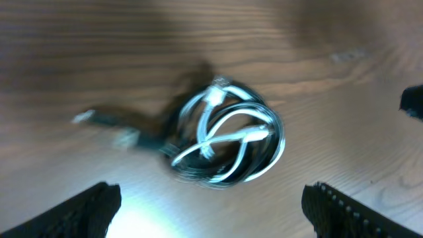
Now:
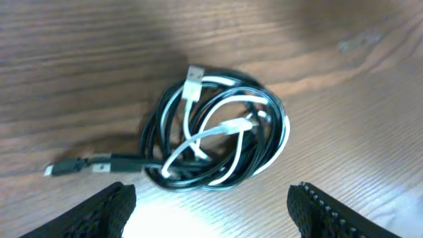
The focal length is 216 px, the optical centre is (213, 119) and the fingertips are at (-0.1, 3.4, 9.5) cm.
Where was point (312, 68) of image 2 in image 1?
[308, 74]
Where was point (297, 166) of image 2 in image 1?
[286, 157]
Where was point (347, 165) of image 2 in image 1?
[327, 160]
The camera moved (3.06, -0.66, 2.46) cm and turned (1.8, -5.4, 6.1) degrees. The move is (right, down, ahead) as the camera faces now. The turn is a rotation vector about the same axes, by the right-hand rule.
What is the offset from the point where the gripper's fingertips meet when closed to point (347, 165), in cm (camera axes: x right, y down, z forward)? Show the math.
Same point in image 1: (327, 160)
Lens distortion: small, but the shift is too small to rely on once the turn is undone
Depth ≈ 25.0 cm
Right of the camera ≈ 15.8 cm
Down from the camera ≈ 5.4 cm
Offset = (right, down, depth) - fingertips = (15.8, 5.4, 25.0) - (-0.1, 3.4, 9.5) = (15.9, 2.0, 15.5) cm
Between the fingers? no
